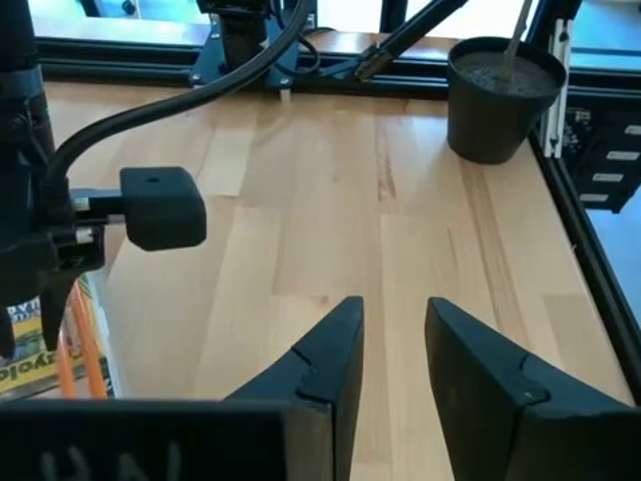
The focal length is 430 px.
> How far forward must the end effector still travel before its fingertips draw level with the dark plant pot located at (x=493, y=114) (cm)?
34.8 centimeters
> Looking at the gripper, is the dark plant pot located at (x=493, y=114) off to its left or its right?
right
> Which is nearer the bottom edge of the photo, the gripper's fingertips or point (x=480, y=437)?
point (x=480, y=437)
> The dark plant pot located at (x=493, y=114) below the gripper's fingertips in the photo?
no
